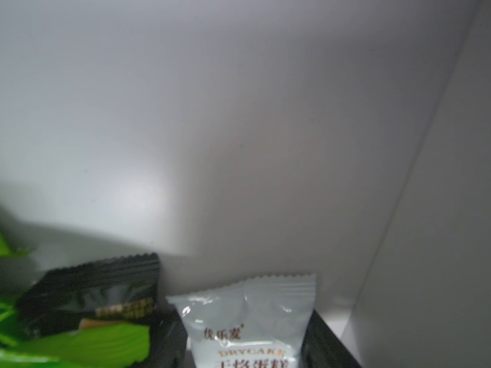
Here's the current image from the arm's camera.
To back off from the black packet at pixel (108, 289), should the gripper head left or right in the camera's view? Format: JSON
=> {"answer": "right"}
If you stood in front of the camera looking at it, would the black packet at pixel (108, 289) be on your right? Format: JSON
=> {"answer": "yes"}
